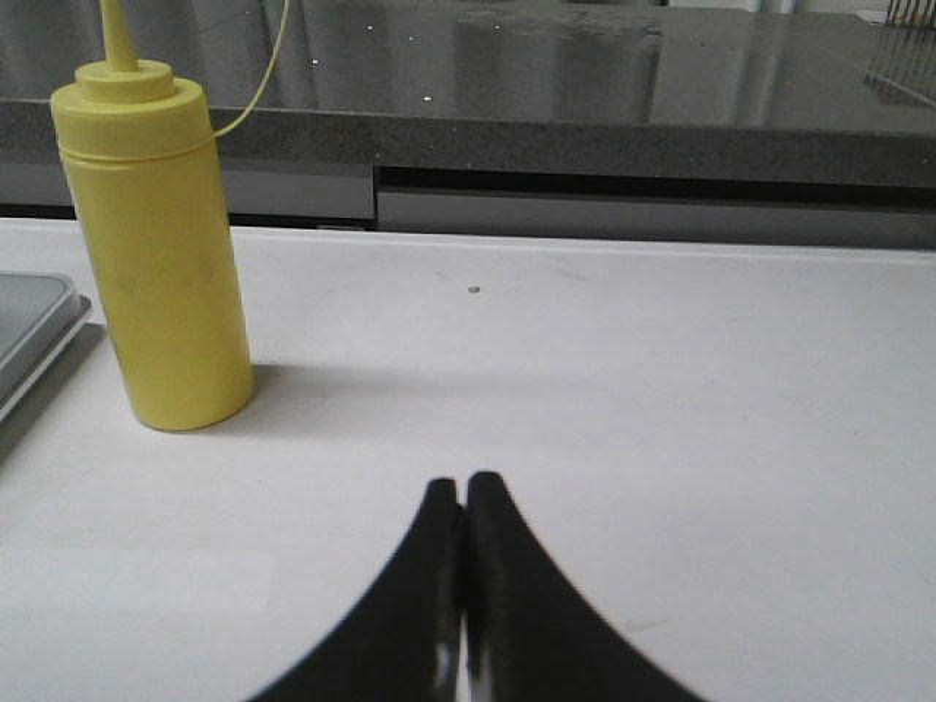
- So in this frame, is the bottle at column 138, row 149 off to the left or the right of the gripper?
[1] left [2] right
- 1
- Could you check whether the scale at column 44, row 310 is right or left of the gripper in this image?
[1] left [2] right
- 1
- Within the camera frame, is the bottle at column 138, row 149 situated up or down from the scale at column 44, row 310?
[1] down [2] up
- 2
